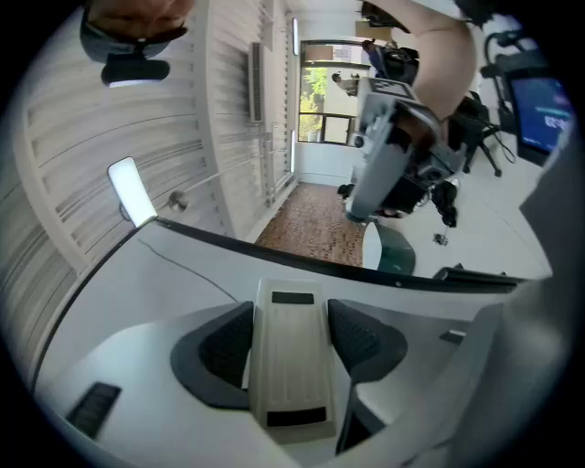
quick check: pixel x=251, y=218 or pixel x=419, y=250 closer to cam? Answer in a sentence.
Between pixel x=251, y=218 and pixel x=419, y=250, the one closer to the camera is pixel x=419, y=250.
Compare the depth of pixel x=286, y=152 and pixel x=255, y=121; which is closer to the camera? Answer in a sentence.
Checking pixel x=286, y=152 against pixel x=255, y=121, the one with less depth is pixel x=255, y=121.
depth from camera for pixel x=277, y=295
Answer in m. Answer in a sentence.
The camera sees pixel x=277, y=295 at a depth of 0.10 m.
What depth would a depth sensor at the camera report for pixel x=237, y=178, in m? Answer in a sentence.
The distance between the lens and pixel x=237, y=178 is 2.46 m.
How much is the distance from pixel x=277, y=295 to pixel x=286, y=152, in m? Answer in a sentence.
Pixel x=286, y=152 lies at a distance from pixel x=277, y=295 of about 5.48 m.
